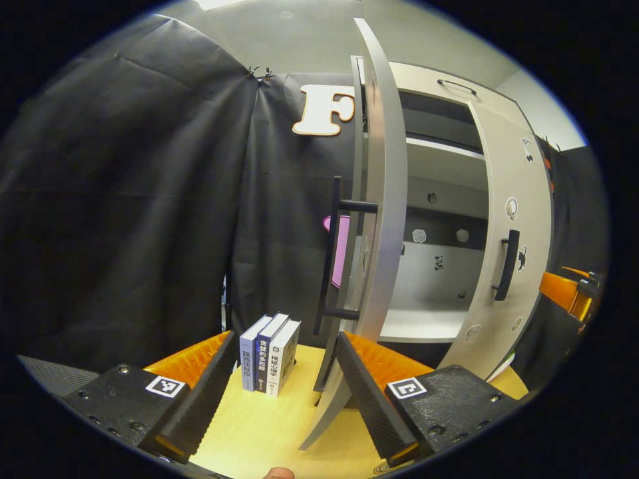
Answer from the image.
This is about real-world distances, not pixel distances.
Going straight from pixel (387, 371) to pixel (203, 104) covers 75.5 centimeters.
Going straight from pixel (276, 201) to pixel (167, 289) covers 48.8 centimeters.
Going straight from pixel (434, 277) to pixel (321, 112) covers 76.1 centimeters.
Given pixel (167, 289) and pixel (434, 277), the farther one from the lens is pixel (434, 277).
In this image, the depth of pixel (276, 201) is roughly 73.2 centimeters.
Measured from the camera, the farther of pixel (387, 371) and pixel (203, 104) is pixel (203, 104).
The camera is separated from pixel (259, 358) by 44.4 centimeters.
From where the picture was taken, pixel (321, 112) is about 66.3 centimeters away.
